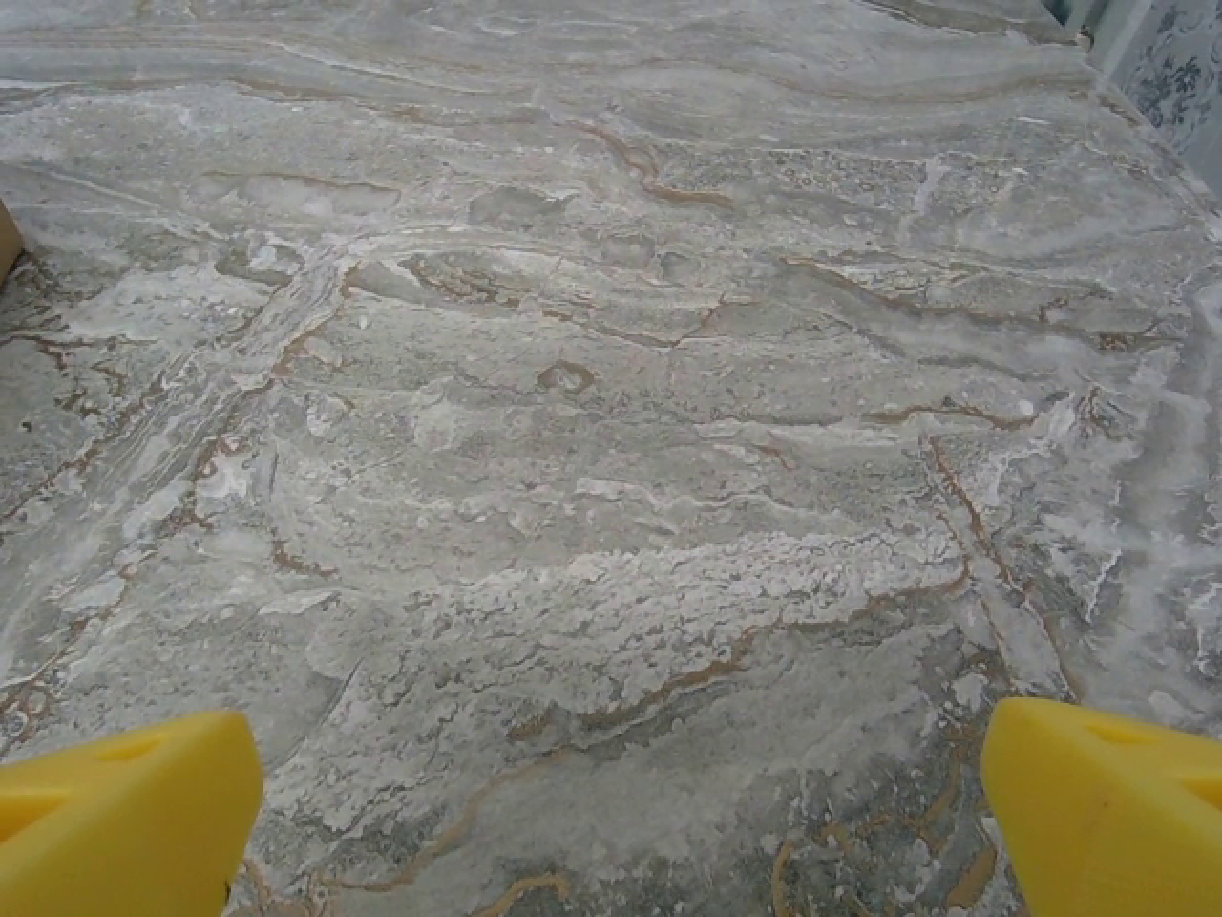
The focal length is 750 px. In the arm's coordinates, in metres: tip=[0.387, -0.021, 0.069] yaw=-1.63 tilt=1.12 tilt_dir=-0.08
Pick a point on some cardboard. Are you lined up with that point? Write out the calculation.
Cardboard: pixel (10, 239)
Where the gripper would land if lowered vertically: (612, 838)
Gap right in the picture ≈ -0.176 m
Gap up in the picture ≈ 0.158 m
Picture right, in the arm's axes = (cos(yaw), sin(yaw)) = (cos(-1.63), sin(-1.63)) = (-0.059, -0.998)
Picture up, in the arm's axes = (-sin(yaw), cos(yaw)) = (0.998, -0.059)
Move = gap right · picture right + gap up · picture up = -0.176 · (-0.059, -0.998) + 0.158 · (0.998, -0.059) = (0.168, 0.166) m
Goal = tip + move = (0.387, -0.021) + (0.168, 0.166) = (0.555, 0.145) m
Length of the move = √(0.168² + 0.166²) = 0.236 m
Lined up (within 0.02 m)? 0.236 ≥ 0.02, so no
